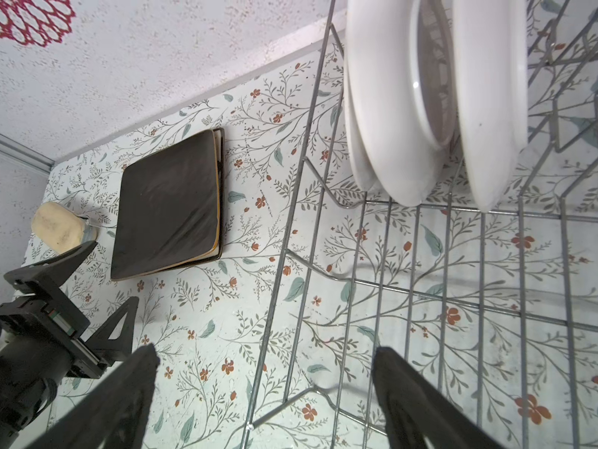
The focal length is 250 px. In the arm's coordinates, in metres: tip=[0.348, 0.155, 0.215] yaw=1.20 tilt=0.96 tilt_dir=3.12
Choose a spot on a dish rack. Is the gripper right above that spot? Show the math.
Dish rack: at (554, 58)
Spot straight below the gripper: (345, 345)
Gap right in the image ≈ 0.242 m
Gap up in the image ≈ 0.254 m
Image right, in the arm's axes = (cos(yaw), sin(yaw)) = (cos(1.20), sin(1.20)) = (0.362, 0.932)
Image up, in the arm's axes = (-sin(yaw), cos(yaw)) = (-0.932, 0.362)
Move = gap right × image right + gap up × image up = 0.242 × (0.362, 0.932) + 0.254 × (-0.932, 0.362) = (-0.149, 0.317) m
New position = tip + move = (0.348, 0.155) + (-0.149, 0.317) = (0.199, 0.472) m
Length of the move = √((-0.149)² + 0.317²) = 0.350 m
Lined up (within 0.02 m)? 0.350 ≥ 0.02, so no
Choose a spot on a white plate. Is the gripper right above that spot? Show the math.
White plate: at (489, 22)
Spot straight below the gripper: (345, 345)
Gap right in the image ≈ 0.117 m
Gap up in the image ≈ 0.148 m
Image right, in the arm's axes = (cos(yaw), sin(yaw)) = (cos(1.20), sin(1.20)) = (0.362, 0.932)
Image up, in the arm's axes = (-sin(yaw), cos(yaw)) = (-0.932, 0.362)
Move = gap right × image right + gap up × image up = 0.117 × (0.362, 0.932) + 0.148 × (-0.932, 0.362) = (-0.096, 0.163) m
New position = tip + move = (0.348, 0.155) + (-0.096, 0.163) = (0.252, 0.318) m
Length of the move = √((-0.096)² + 0.163²) = 0.189 m
Lined up (within 0.02 m)? 0.189 ≥ 0.02, so no
